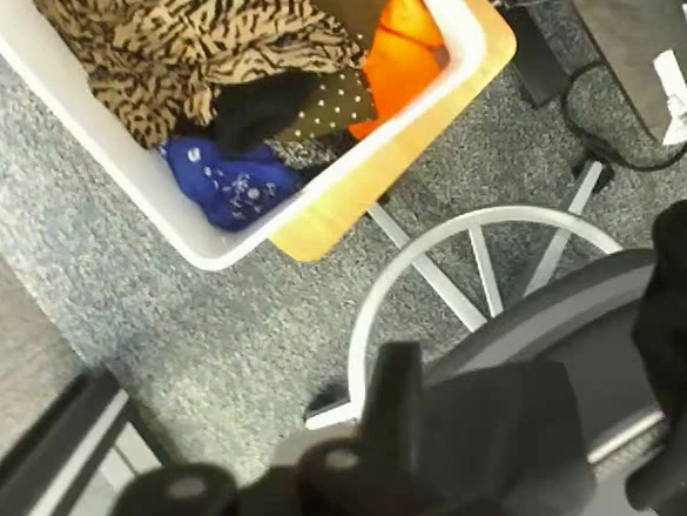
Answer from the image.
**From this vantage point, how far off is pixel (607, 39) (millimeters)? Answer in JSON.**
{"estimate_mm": 756}

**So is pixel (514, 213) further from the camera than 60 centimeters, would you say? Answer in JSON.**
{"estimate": true}

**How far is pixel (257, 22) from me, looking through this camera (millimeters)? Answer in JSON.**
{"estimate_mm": 739}

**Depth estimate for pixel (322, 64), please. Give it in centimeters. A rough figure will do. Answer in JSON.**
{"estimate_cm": 72}

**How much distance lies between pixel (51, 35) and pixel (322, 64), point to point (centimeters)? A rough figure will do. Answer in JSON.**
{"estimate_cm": 23}

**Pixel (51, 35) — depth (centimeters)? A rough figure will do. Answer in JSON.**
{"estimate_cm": 77}

